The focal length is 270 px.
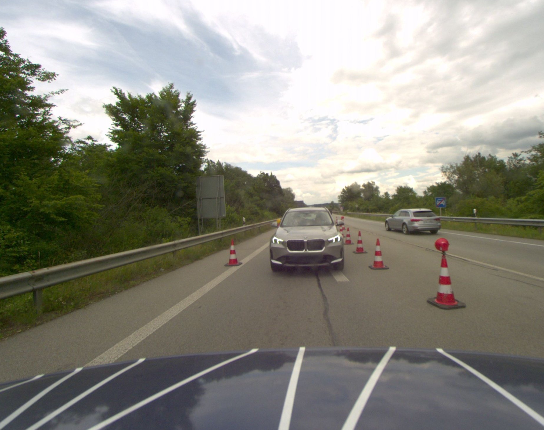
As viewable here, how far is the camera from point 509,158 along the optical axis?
56.1m

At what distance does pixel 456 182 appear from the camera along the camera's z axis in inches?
1690

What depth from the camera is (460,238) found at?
1221 centimetres

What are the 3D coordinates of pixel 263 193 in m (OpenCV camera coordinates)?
(-1.11, -3.90, 48.59)

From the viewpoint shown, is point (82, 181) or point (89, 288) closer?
point (89, 288)

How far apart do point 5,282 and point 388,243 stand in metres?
12.4

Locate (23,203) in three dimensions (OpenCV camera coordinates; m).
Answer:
(-6.14, -0.30, 7.50)

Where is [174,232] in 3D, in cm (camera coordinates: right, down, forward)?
(-430, 78, 1274)

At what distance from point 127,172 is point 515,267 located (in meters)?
16.7

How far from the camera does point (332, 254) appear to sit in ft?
19.6

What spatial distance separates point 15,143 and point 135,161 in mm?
6843

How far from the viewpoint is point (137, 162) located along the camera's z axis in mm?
14340

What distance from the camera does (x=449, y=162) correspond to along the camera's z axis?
42817mm

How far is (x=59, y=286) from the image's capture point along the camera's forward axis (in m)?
4.99

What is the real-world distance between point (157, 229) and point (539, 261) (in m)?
13.8

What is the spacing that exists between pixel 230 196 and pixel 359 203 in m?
53.5

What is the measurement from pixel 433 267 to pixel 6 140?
11.8 meters

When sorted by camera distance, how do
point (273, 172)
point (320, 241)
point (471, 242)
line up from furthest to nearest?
point (273, 172)
point (471, 242)
point (320, 241)

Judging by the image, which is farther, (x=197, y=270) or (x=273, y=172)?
(x=273, y=172)

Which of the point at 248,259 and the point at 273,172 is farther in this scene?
the point at 273,172

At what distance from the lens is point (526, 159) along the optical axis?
2166 inches

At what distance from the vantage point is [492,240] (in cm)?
1101

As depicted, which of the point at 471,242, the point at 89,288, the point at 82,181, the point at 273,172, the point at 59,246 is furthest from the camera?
the point at 273,172
